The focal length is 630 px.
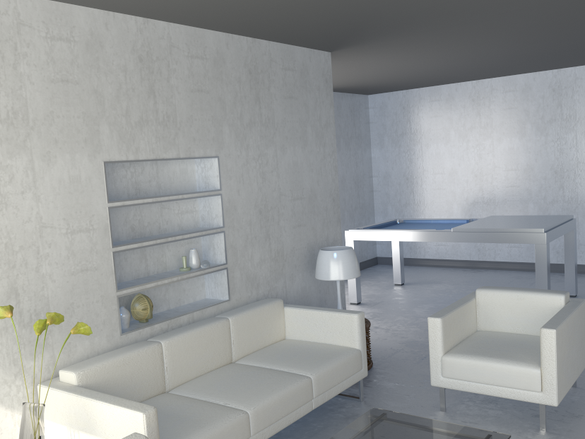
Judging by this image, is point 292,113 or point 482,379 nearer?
point 482,379

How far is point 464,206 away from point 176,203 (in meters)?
5.32

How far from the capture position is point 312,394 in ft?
11.8

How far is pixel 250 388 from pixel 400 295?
402cm

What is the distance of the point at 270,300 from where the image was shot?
4.33 meters

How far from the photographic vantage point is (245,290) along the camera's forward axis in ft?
14.5

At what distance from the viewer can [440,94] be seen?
8536mm

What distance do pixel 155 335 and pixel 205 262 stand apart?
0.63m

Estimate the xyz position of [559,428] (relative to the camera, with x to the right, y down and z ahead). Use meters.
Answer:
(1.51, 1.18, 3.55)

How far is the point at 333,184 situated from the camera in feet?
17.6

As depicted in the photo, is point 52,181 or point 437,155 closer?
point 52,181

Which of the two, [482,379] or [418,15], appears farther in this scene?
[418,15]

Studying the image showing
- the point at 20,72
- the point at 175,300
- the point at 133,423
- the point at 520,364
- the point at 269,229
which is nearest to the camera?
the point at 133,423

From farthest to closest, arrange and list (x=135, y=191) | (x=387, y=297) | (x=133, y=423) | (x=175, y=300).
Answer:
(x=387, y=297), (x=175, y=300), (x=135, y=191), (x=133, y=423)

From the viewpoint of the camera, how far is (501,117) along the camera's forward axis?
809 cm

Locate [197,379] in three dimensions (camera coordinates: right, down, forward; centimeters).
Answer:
(-55, 94, 364)

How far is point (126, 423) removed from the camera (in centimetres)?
269

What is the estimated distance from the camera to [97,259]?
3414mm

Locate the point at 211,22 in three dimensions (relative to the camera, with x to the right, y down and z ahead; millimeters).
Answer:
(-508, -1232, 3945)

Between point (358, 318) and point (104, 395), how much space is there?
1778 millimetres

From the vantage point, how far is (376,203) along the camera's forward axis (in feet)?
30.5

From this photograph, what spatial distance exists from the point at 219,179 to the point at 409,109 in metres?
5.24

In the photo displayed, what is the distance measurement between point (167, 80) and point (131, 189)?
71 centimetres
